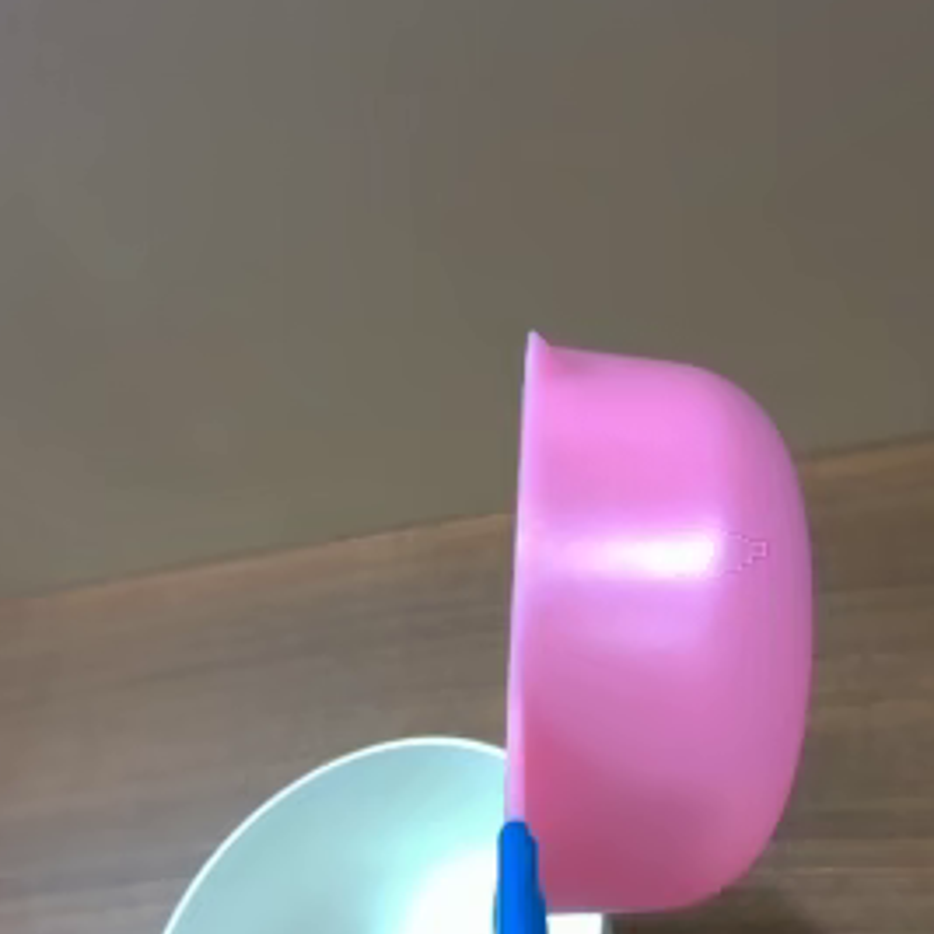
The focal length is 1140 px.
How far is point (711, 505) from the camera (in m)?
0.118
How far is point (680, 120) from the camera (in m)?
0.478
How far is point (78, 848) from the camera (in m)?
0.610
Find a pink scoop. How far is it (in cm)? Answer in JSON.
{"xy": [659, 669], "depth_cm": 11.5}
